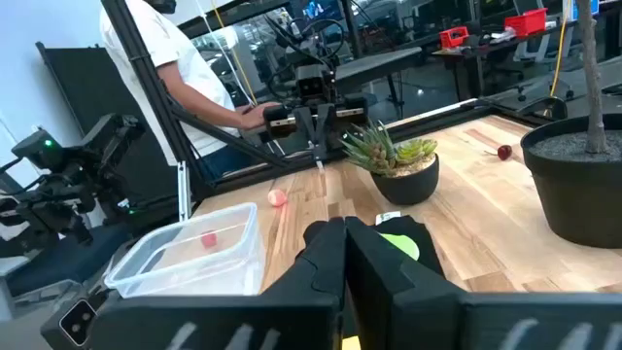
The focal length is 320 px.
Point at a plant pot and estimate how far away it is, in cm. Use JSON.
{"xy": [406, 190], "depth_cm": 45.1}
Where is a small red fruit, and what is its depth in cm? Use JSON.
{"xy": [503, 151], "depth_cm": 51.0}
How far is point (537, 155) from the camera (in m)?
0.295
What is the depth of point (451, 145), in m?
0.630
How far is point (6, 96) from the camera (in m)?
2.196
